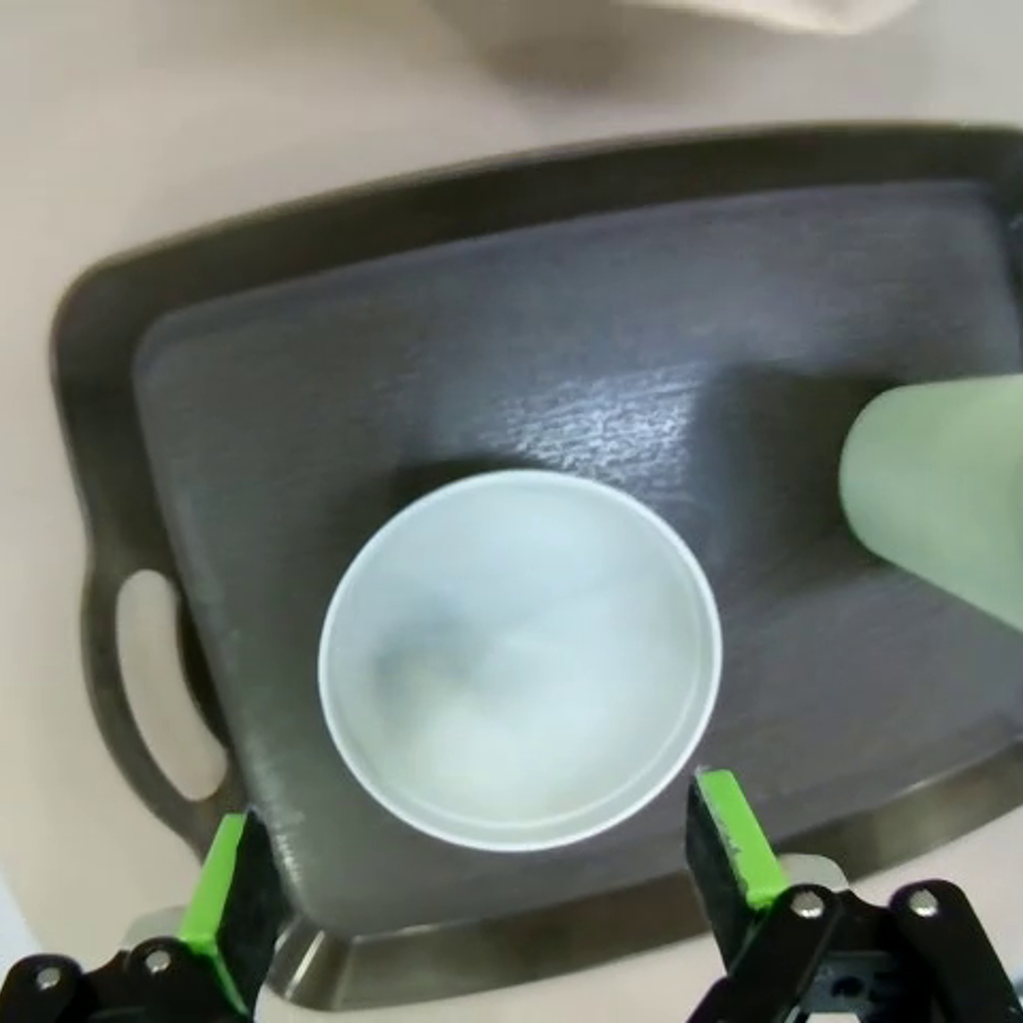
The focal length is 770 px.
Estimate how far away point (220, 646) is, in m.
0.27
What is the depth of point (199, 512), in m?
0.26
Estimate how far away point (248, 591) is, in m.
0.26
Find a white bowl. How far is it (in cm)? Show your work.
Pixel: (521, 648)
Edges: (320, 661), (719, 661)
Size in pixels = 719 - 320 = 399 px
Actual size ≈ 12.6 cm
Distance = focal length × actual size / size in pixels = 770 × 12.6 / 399 = 24.3 cm
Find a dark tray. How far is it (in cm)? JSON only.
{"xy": [668, 320], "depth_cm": 25.8}
